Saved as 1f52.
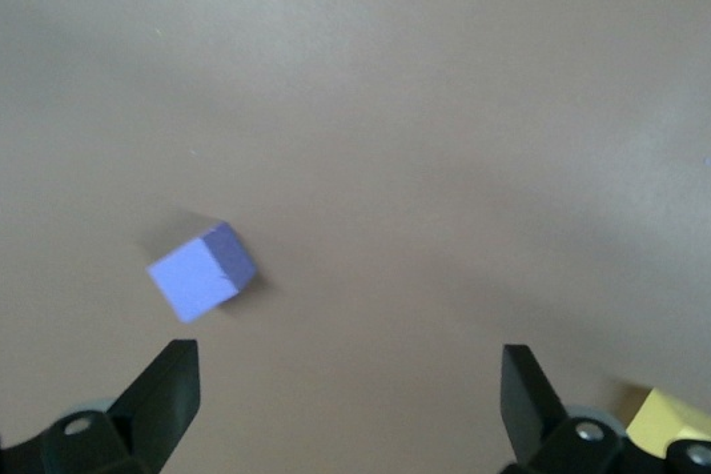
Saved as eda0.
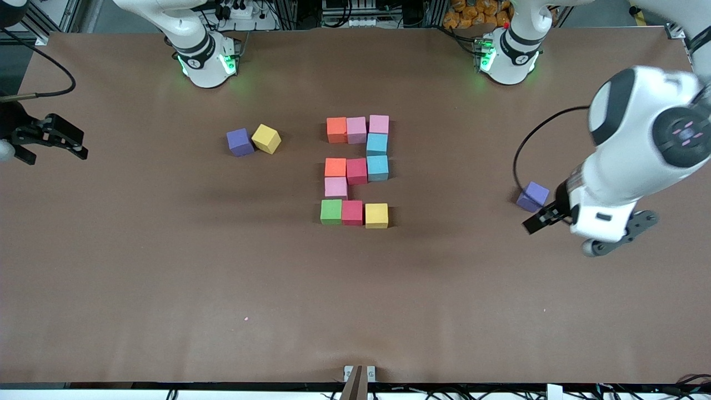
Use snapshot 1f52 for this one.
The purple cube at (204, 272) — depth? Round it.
18 in
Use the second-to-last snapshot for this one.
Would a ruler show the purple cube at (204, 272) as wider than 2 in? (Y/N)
Y
